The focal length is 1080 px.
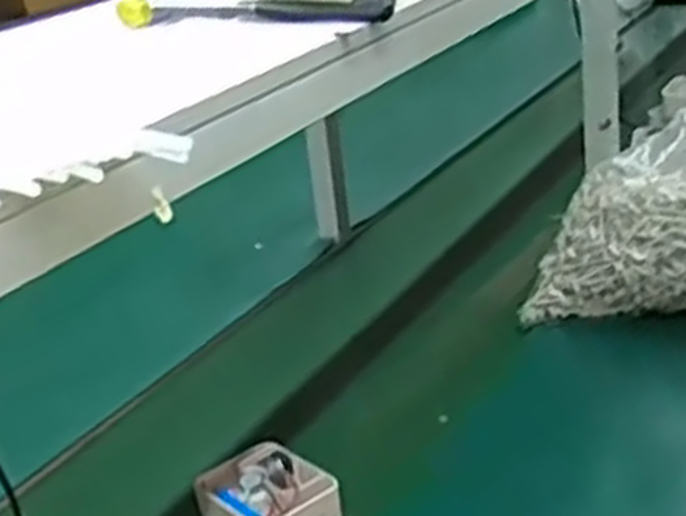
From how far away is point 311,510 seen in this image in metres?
1.023

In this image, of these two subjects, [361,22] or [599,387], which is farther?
[599,387]

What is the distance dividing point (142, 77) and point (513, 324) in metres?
0.586

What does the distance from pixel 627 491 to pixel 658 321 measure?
25.8 centimetres

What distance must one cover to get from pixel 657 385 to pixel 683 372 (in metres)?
0.036

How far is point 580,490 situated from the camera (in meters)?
1.124

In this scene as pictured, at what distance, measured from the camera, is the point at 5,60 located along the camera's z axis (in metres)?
0.980

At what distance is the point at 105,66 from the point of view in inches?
37.76

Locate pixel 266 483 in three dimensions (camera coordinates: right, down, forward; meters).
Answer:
(-0.075, 0.220, 1.056)

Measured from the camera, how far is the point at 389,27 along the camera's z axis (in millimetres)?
934

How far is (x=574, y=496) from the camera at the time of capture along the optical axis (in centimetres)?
111.2

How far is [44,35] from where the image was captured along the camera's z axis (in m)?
1.014

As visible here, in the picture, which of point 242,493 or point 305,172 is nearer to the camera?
point 242,493

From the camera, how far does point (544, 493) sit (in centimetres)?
112.4

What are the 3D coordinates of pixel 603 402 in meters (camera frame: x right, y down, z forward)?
(0.313, 0.173, 1.278)

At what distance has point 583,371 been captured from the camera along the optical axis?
51.07 inches

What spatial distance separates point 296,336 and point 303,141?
0.288 metres

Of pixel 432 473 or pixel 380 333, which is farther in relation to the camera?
pixel 380 333

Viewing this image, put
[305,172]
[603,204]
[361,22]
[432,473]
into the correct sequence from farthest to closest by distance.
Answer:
1. [305,172]
2. [603,204]
3. [432,473]
4. [361,22]

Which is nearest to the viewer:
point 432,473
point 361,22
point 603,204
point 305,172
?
point 361,22

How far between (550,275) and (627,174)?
0.541 feet

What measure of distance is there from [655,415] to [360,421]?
1.199 feet

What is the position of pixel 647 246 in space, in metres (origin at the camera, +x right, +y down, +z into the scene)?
(0.358, -0.014, 1.253)
